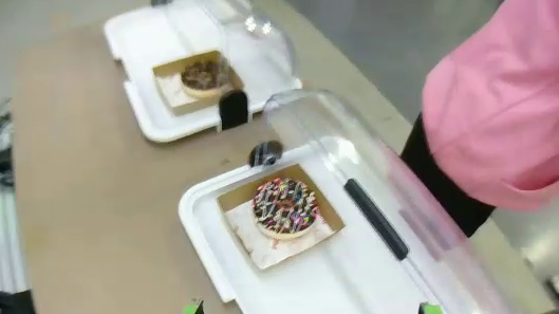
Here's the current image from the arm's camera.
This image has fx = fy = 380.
Operator: I'd like to know the width of the sprinkled donut @ (285, 208). I need it in cm. Digits only.
Robot: 8.9
Operator: Please work out how wide the cardboard box @ (234, 199) is. I need it in cm. Digits only.
Robot: 14.4
Operator: Depth reading at the sprinkled donut @ (285, 208), in cm? Digits only.
Robot: 53.4
Operator: Say the depth of the cardboard box @ (234, 199). I need it in cm. Digits only.
Robot: 54.9
